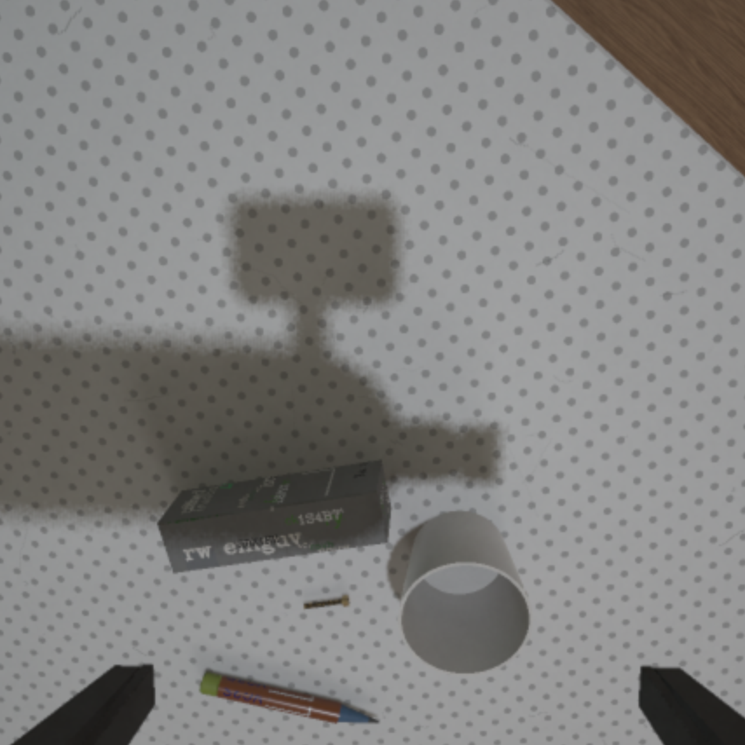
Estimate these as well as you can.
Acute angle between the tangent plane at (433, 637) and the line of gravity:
5 deg
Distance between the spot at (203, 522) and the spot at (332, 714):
13.7 centimetres
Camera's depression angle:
74 deg
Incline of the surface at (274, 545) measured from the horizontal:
0 deg
